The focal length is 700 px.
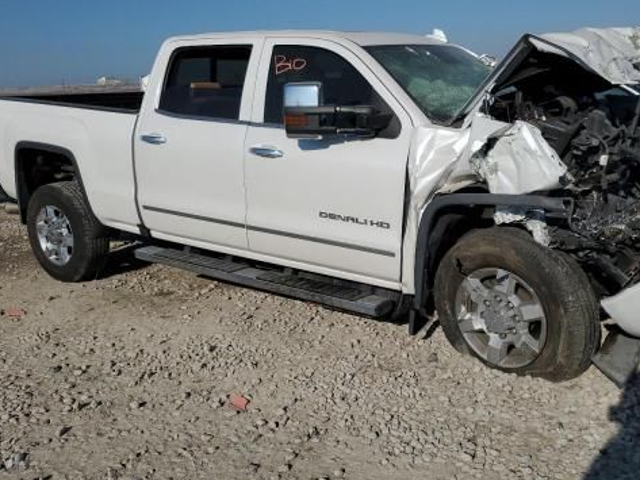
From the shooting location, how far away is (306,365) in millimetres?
4306

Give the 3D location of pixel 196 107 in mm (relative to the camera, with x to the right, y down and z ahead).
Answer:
(-888, -961, 5070)

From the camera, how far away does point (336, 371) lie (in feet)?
13.8

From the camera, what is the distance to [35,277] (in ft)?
21.3

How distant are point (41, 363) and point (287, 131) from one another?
2207 millimetres

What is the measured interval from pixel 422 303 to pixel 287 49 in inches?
74.7

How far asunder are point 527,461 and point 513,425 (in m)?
0.32

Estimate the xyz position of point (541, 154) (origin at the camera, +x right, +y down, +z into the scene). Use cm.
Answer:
(115, -44, 353)

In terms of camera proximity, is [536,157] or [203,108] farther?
[203,108]

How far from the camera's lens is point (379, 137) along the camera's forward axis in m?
4.04

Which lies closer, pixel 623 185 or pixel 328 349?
pixel 623 185

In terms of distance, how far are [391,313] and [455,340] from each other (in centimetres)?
42

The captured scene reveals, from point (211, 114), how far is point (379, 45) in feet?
4.26

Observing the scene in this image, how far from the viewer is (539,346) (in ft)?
12.2

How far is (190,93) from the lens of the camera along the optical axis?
516 centimetres

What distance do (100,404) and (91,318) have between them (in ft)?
4.99

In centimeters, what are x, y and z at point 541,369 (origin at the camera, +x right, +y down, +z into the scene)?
(121, 71, 374)

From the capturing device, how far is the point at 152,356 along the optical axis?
15.1 ft

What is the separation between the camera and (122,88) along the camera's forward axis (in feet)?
29.4

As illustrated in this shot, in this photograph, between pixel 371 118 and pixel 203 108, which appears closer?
pixel 371 118

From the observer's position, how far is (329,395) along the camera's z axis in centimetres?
393
